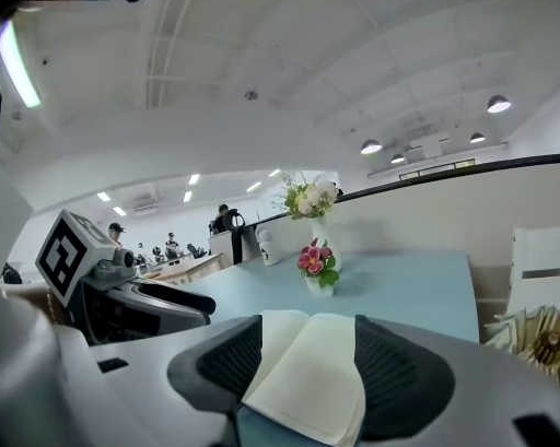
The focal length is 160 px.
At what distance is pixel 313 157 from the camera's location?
12.720 ft

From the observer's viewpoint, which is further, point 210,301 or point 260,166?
point 260,166

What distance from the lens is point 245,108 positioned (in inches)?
115.87

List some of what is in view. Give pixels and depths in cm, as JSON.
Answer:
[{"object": "notebook", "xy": [305, 374], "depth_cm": 17.6}]

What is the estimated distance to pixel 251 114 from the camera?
3006 millimetres

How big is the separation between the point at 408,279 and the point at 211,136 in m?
3.248

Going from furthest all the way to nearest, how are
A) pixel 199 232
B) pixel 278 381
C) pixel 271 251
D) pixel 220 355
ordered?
pixel 199 232 → pixel 271 251 → pixel 278 381 → pixel 220 355

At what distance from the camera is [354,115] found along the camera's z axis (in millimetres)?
3601

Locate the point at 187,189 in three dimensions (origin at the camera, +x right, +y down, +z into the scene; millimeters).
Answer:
(-2942, -1088, 5024)

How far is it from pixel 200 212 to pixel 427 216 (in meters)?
5.744

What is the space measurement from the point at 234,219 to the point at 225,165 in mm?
1878

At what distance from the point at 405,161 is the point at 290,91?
445.0cm

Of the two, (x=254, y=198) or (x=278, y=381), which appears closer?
(x=278, y=381)

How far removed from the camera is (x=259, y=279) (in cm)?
68.3

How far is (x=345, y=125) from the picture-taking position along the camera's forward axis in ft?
12.982

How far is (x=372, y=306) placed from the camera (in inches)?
11.22

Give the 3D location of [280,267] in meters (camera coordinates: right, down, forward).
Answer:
(0.000, 0.207, 0.767)

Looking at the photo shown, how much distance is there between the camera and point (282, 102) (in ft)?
10.475
